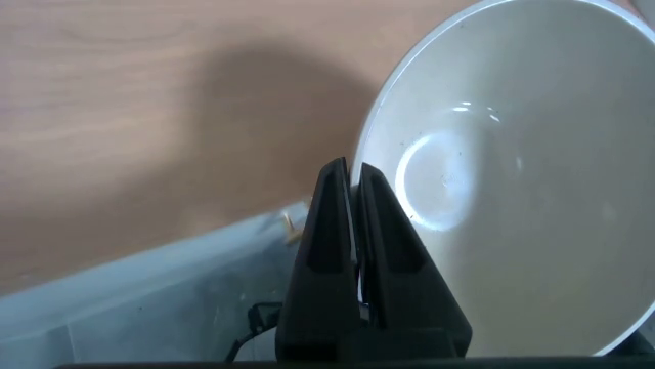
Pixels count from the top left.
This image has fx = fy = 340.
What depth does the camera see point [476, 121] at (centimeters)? 17.1 centimeters.
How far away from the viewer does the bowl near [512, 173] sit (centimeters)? 17.8 centimeters.
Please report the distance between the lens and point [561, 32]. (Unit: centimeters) 13.2 centimeters.
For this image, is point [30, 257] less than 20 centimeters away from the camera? Yes.
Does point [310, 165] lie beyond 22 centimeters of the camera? No.
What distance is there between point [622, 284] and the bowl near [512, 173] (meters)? 0.068 meters.
